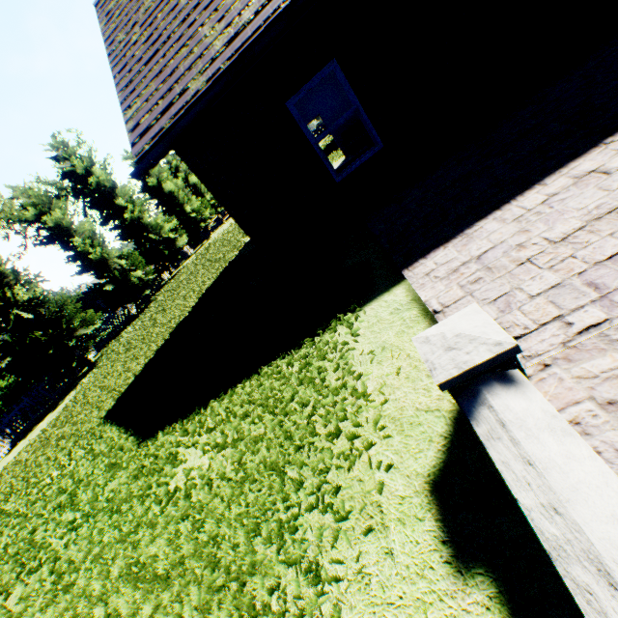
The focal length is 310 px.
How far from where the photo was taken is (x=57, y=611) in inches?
132

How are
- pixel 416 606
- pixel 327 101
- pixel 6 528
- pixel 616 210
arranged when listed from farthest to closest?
1. pixel 327 101
2. pixel 6 528
3. pixel 616 210
4. pixel 416 606

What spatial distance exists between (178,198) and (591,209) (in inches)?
1570

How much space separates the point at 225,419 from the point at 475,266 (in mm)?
3411

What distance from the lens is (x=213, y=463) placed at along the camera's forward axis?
3.46 meters

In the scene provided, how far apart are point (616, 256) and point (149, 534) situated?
4859mm

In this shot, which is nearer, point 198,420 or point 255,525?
point 255,525

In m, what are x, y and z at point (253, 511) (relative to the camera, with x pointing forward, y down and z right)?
(2.71, 1.77, -0.49)

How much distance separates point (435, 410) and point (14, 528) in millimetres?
8388

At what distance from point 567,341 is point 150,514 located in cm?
435

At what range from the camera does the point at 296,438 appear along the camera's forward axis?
9.74 feet

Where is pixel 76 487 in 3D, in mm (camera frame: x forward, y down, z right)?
(5457, 3146, -4101)

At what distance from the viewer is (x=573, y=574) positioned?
104 cm

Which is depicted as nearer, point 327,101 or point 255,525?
point 255,525

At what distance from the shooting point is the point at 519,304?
7.59ft

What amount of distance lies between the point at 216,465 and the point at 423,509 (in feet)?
7.80

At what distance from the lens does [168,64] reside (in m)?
5.75

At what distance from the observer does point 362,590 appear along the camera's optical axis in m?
1.83

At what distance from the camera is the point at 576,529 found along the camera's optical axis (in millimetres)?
1071

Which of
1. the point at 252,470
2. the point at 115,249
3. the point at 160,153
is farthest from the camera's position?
the point at 115,249

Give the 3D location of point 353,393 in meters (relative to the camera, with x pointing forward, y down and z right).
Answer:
(2.96, 0.81, 0.43)

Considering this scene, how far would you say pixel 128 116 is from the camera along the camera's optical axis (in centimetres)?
600

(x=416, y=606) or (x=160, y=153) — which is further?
(x=160, y=153)
